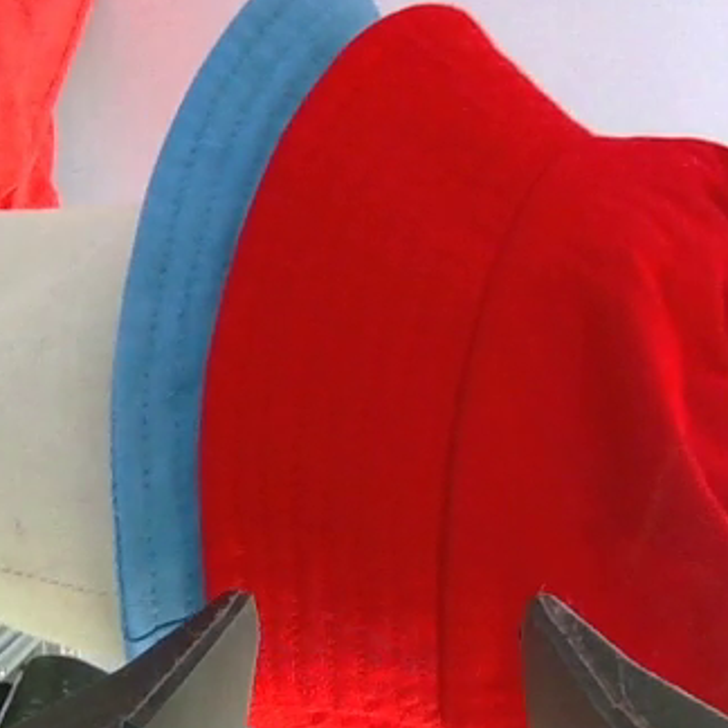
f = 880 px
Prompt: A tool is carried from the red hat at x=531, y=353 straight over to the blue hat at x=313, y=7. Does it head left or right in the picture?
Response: Left

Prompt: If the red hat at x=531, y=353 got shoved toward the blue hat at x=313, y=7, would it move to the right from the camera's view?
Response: No

